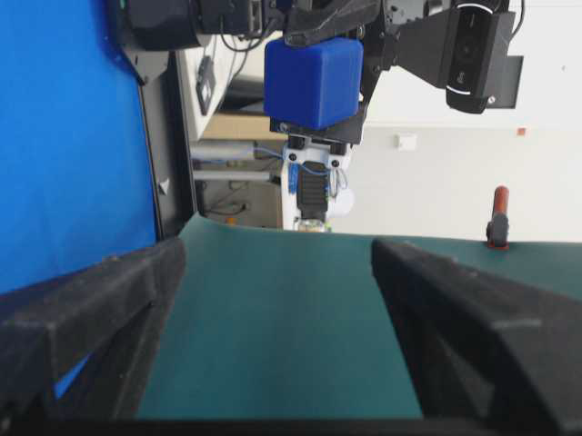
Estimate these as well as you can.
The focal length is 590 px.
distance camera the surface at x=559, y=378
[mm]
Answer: 78
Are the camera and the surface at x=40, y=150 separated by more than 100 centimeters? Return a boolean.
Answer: false
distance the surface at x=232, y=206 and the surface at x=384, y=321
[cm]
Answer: 240.2
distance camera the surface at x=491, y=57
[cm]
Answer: 39.2
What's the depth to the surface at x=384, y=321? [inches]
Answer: 30.7
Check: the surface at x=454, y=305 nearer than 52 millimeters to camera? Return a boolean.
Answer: false
